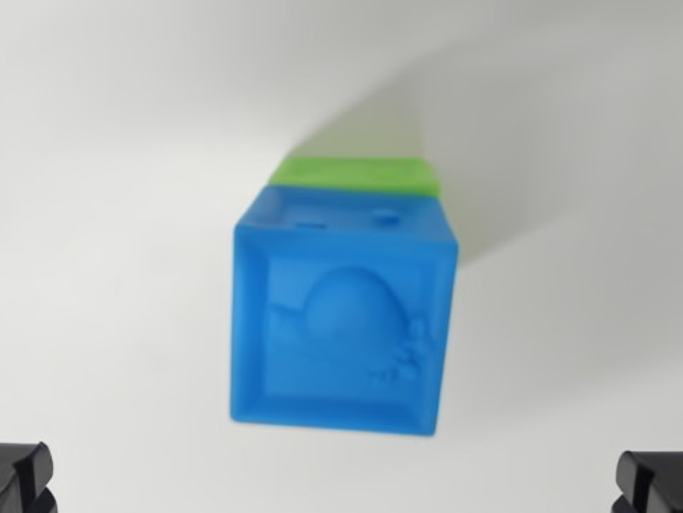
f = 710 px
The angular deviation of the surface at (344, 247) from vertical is 84°.
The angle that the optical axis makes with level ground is 74°.
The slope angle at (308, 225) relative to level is 88°.
